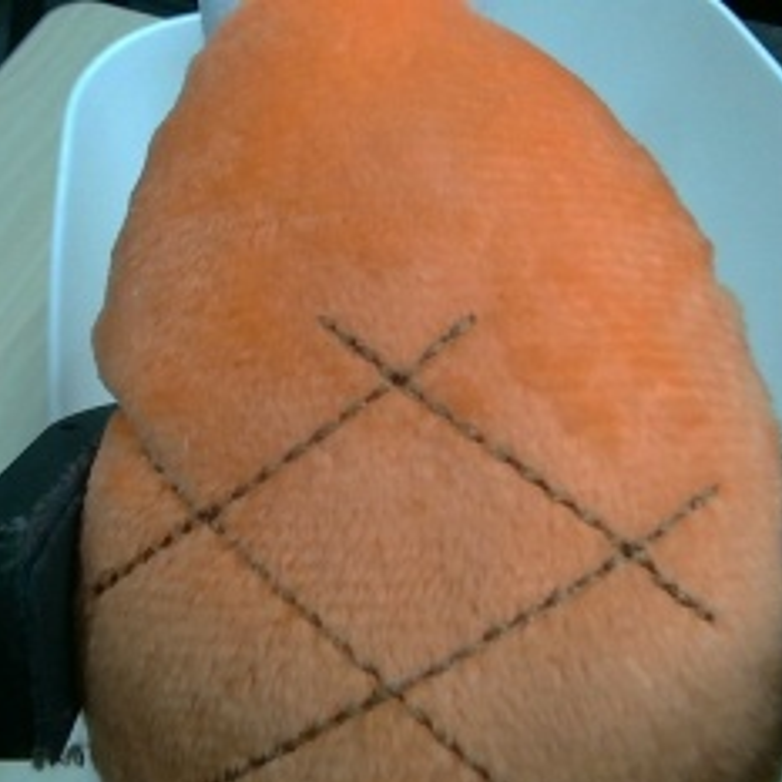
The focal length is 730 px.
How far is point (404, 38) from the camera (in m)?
0.071
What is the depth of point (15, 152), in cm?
37.6
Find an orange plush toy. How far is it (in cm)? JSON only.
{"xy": [441, 582], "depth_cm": 5.9}
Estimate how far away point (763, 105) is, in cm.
20.1
